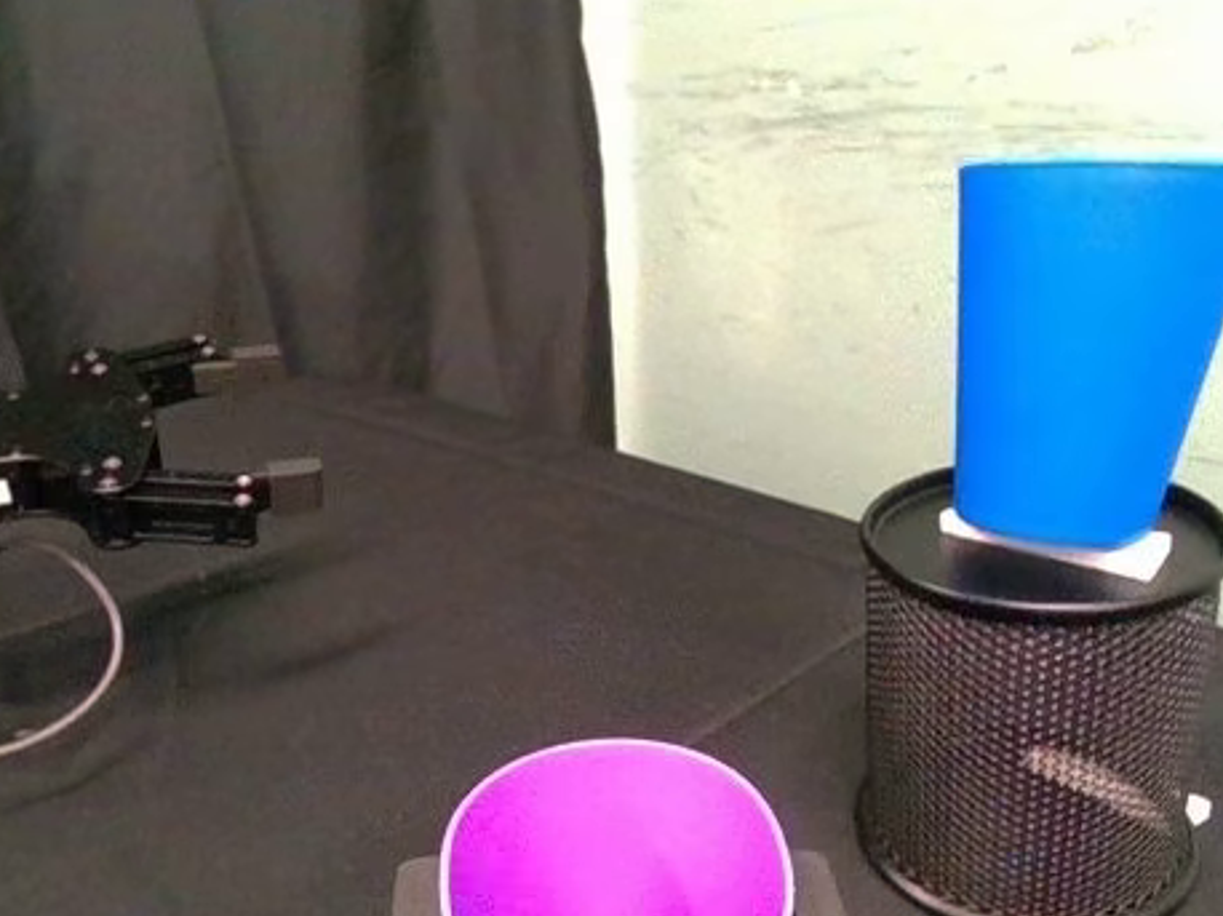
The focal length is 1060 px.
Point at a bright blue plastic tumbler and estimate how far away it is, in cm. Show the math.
Location: (1098, 265)
Edge pixels: (1112, 546), (1116, 162)
Apparent size = √((1116 - 1112)² + (546 - 162)²) = 384 px
Physical size ≈ 8.2 cm
Depth = focal length · physical size / apparent size = 1060 · 8.2 / 384 = 22.6 cm
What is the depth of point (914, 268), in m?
0.757
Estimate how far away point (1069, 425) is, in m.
0.225
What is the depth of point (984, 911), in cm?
26.9
